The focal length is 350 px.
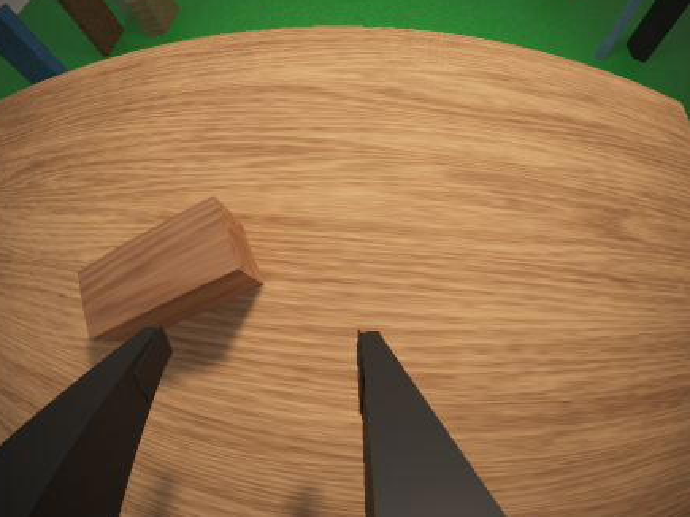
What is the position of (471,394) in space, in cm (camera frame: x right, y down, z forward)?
(6.8, 7.2, 16.6)

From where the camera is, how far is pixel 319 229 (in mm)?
192

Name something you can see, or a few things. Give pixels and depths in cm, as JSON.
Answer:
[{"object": "block", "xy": [168, 273], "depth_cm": 14.7}]

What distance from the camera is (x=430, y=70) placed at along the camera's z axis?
0.217 meters

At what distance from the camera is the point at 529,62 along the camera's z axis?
218 millimetres

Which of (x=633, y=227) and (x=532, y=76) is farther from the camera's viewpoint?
(x=532, y=76)

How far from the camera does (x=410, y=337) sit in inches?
6.91

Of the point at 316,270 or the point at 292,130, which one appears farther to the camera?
the point at 292,130

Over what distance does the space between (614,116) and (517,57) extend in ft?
0.306

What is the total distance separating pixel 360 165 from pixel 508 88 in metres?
0.130

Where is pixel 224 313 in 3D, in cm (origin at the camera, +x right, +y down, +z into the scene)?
(-6.7, 3.1, 18.4)

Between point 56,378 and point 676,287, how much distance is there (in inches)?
17.90

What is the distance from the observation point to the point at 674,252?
175 mm

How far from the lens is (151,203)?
8.03 inches

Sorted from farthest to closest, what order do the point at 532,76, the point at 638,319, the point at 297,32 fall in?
the point at 297,32 > the point at 532,76 > the point at 638,319

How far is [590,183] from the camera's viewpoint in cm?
19.1

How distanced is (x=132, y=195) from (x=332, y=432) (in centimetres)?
20.0

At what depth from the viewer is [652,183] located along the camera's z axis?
0.188m
